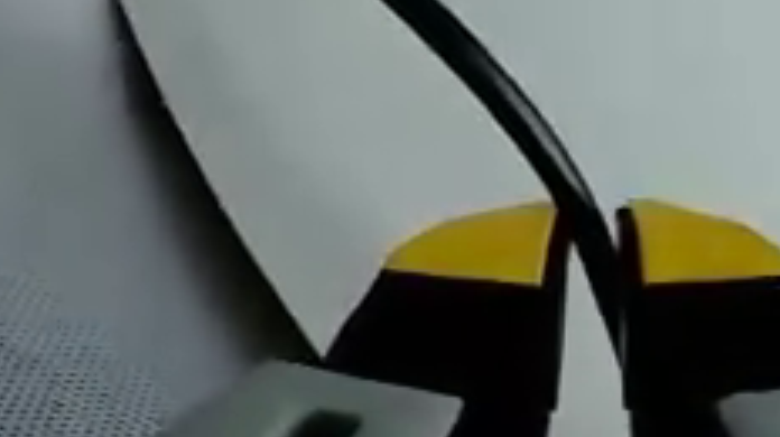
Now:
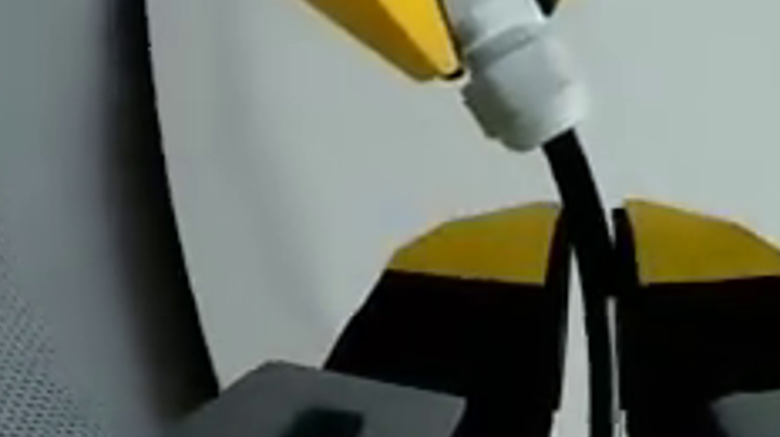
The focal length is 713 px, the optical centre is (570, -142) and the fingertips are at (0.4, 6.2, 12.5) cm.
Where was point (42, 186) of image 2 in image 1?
[124, 276]
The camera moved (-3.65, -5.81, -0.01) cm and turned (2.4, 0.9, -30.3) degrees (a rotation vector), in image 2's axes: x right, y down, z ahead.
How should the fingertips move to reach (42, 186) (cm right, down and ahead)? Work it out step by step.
In image 1: (124, 276)
Lens distortion: too large to triangulate
Depth ≈ 18.6 cm
Right of the camera ≈ -19.3 cm
Down from the camera ≈ 12.0 cm
Offset = (right, down, depth) - fingertips = (-19.3, 12.0, 18.6) - (0.4, 6.2, 12.5) = (-19.7, 5.8, 6.1) cm
Would the fingertips close on that exact spot? no
